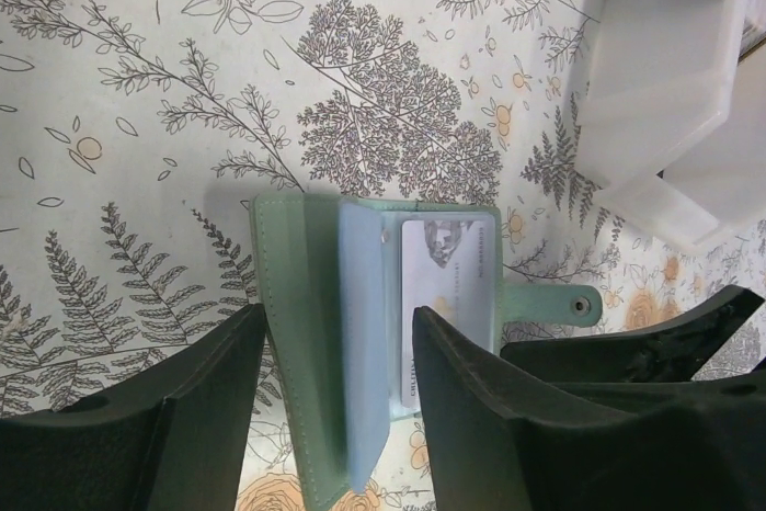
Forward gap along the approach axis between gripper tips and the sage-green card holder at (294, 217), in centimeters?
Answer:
2.5
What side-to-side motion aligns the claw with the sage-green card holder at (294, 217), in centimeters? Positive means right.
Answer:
-1.5
